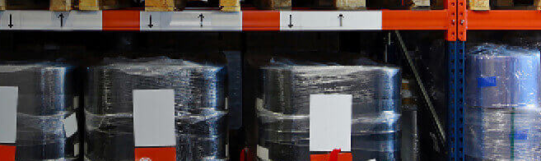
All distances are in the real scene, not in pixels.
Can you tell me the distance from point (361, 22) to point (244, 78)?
1858 mm

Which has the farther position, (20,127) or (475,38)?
(475,38)

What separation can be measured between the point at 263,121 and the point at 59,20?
1213 millimetres

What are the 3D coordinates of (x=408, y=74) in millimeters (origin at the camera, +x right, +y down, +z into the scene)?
(1012, -43, 5267)

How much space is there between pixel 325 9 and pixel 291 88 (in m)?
0.74

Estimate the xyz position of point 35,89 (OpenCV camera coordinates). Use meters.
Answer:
(-1.24, 0.05, 3.56)

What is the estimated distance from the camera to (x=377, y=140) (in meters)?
3.75

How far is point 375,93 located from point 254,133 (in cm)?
85

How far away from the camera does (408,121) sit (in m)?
5.01

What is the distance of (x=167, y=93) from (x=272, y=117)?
57cm

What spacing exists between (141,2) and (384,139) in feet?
7.38

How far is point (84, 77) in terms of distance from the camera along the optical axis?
3988 millimetres

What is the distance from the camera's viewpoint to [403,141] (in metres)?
5.05

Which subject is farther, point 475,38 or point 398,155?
point 475,38

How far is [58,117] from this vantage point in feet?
11.8

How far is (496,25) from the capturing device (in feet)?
12.8

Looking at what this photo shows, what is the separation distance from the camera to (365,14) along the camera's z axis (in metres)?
3.80

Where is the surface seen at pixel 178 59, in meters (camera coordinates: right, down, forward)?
(-0.53, -0.12, 3.92)

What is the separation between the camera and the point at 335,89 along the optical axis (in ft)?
12.0

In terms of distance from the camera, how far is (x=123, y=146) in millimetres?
3623
